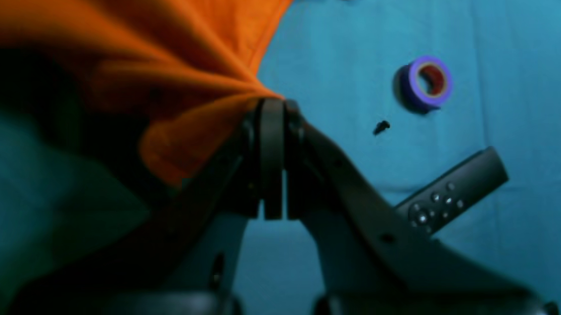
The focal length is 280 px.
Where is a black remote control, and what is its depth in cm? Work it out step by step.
Pixel: (453, 196)
Endpoints: (442, 175), (466, 210)
Span in pixels = sqrt((466 - 442)^2 + (210 - 175)^2) = 42 px
Physical span: about 4.2 cm
Distance from the camera = focal length * physical span / span in pixels = 280 * 4.2 / 42 = 28.0 cm
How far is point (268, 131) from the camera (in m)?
0.094
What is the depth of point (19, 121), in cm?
19.8
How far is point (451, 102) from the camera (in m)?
0.299
